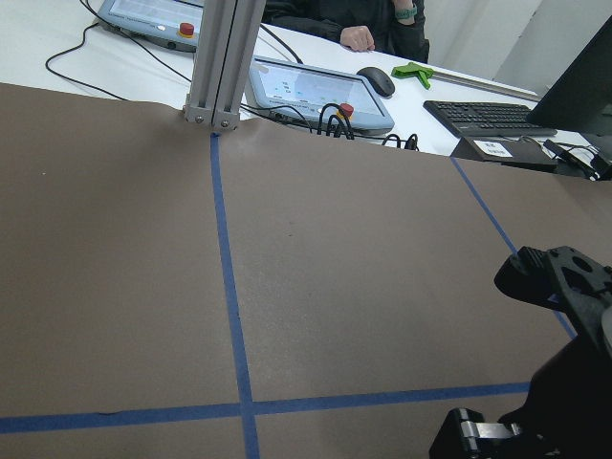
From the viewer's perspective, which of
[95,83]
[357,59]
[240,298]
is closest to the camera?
[240,298]

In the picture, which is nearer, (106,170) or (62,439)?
(62,439)

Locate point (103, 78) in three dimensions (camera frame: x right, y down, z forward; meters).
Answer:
(-0.355, -0.268, 0.777)

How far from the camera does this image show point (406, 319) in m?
0.450

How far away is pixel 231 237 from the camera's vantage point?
1.489ft

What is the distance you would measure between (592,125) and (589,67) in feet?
0.586

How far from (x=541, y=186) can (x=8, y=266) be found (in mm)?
776

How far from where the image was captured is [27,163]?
437 millimetres

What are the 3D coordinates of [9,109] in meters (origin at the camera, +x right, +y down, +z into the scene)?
(-0.325, -0.134, 0.484)

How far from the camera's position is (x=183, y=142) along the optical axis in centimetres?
53.7

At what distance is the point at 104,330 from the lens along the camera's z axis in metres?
0.342

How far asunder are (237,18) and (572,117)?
75.7cm

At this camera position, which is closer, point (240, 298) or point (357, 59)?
point (240, 298)

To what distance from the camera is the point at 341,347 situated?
400 millimetres

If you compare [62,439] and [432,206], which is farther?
[432,206]

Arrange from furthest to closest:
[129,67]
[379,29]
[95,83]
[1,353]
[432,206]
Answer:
[379,29] → [129,67] → [95,83] → [432,206] → [1,353]

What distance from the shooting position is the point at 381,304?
0.454 metres

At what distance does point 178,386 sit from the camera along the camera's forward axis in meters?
0.330

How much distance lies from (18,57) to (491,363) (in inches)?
33.35

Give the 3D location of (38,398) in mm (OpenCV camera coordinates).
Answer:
(-178, 111, 294)

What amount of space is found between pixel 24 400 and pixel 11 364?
29 mm

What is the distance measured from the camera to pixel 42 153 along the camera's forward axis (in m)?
0.453

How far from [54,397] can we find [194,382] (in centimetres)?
9.3
